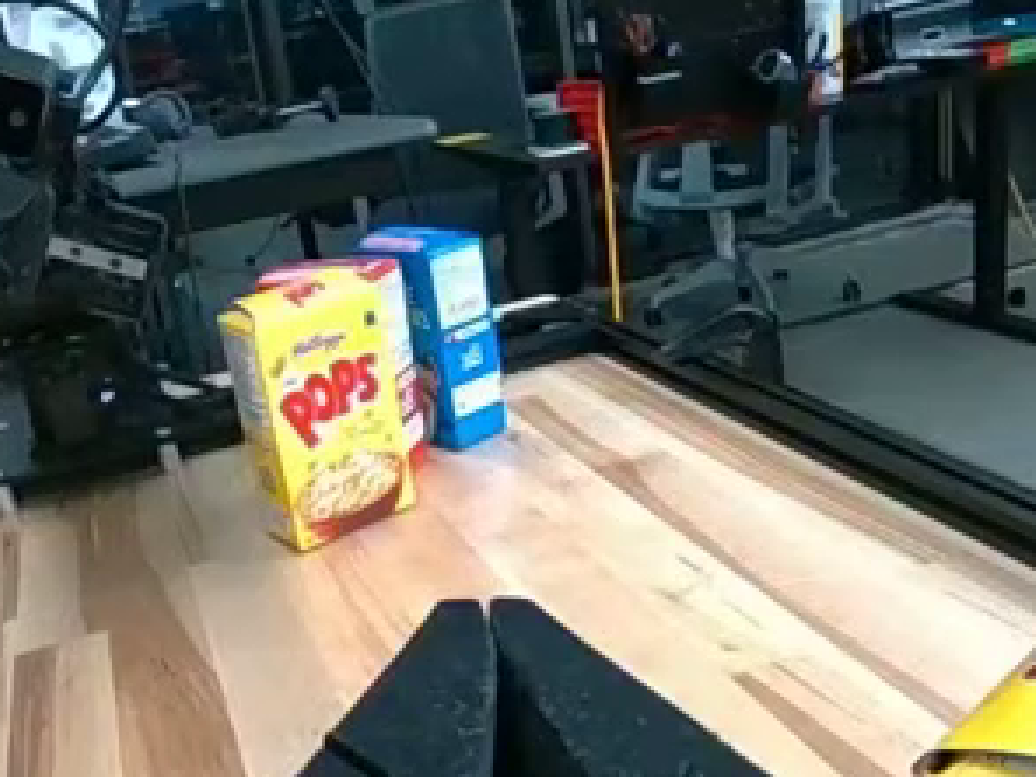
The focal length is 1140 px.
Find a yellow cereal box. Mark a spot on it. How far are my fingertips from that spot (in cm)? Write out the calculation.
Where the fingertips would meet: pixel (500, 646), depth ≈ 10.9 cm
Yellow cereal box: pixel (316, 393), depth ≈ 58.2 cm
Ahead = object depth - fingertip depth = 58.2 - 10.9 = 47.3 cm
Right of the fingertips ≈ -4.8 cm
Down from the fingertips ≈ -4.8 cm
Distance = √(ahead² + right² + down²) = √(47.3² + (-4.8)² + (-4.8)²) = 47.8 cm
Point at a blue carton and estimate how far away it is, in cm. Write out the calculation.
Pixel: (442, 253)
Edge pixels: (415, 229), (493, 435)
Span in the image = √((493 - 415)² + (435 - 229)²) = 220 px
Physical span ≈ 13.5 cm
Depth = focal length × physical span / span in the image = 1140 × 13.5 / 220 = 70.0 cm
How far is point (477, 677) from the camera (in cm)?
8.6
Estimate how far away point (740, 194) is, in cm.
330.9
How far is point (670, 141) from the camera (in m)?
2.416
